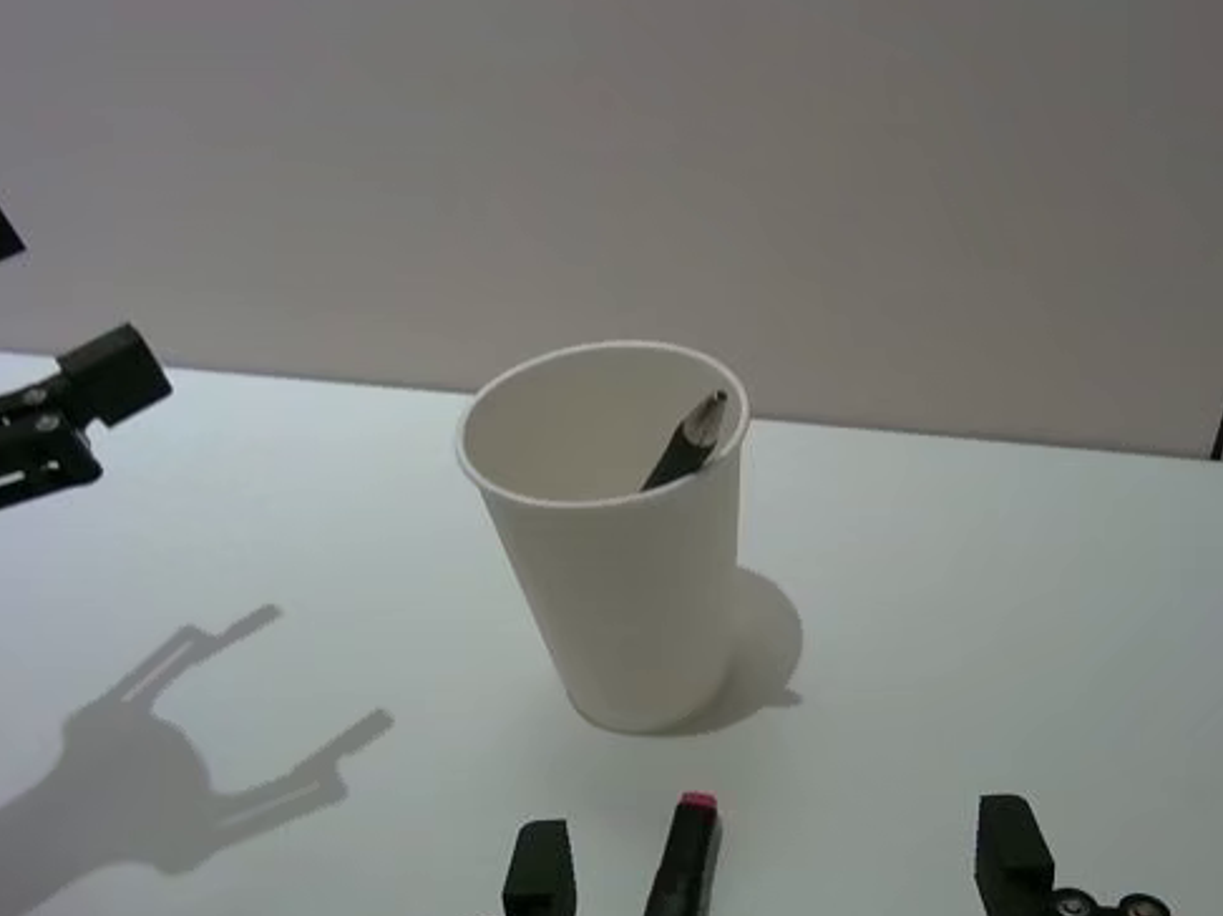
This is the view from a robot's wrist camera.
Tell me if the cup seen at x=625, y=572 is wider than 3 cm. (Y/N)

Y.

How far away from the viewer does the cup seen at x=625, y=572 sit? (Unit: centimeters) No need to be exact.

28 cm.

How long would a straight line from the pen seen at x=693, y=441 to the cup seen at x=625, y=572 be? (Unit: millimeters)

44 mm.

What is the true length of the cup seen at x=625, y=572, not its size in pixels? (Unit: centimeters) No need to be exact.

12 cm.

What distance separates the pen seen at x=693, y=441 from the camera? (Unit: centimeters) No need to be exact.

26 cm.

